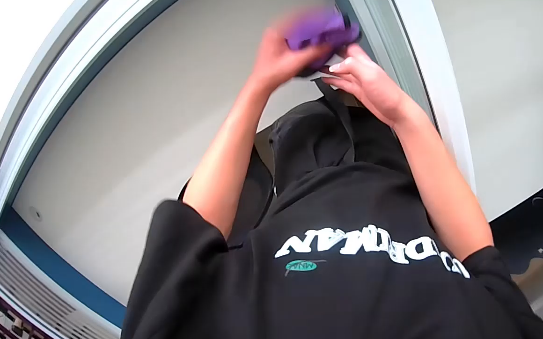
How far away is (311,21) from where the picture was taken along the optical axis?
35.5 cm

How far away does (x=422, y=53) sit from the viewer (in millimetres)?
305

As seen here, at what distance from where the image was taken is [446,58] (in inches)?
11.90

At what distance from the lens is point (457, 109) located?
1.102 ft

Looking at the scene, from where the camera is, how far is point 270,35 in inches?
14.66

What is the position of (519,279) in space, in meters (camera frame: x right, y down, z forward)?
(1.797, 0.818, 1.412)

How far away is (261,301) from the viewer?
205mm

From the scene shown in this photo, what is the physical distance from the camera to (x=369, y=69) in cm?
30.7

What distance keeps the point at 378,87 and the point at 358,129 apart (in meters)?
0.148

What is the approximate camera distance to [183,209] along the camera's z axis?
1.182ft

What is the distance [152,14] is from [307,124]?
42.5 centimetres

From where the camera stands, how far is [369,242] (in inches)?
10.01

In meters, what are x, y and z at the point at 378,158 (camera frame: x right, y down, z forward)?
(0.163, -0.018, 0.421)

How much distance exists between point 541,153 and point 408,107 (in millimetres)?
1031

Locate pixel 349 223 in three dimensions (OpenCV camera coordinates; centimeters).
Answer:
(7.8, 5.4, 27.7)
